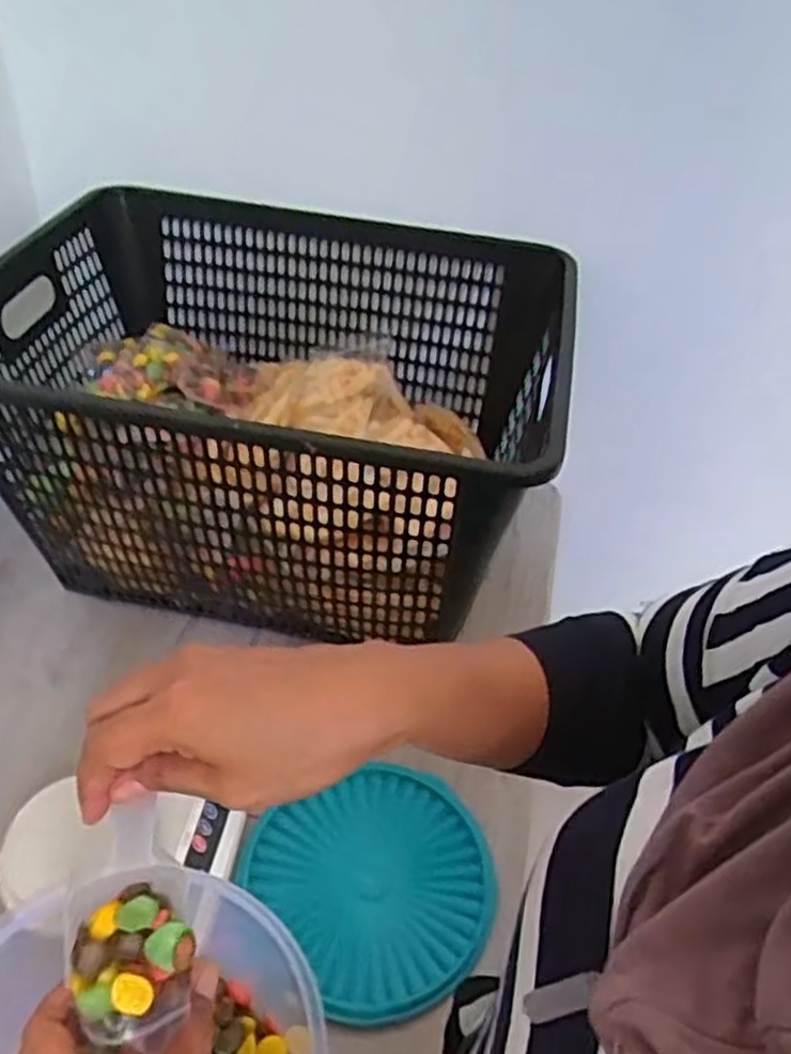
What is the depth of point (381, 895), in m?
0.660
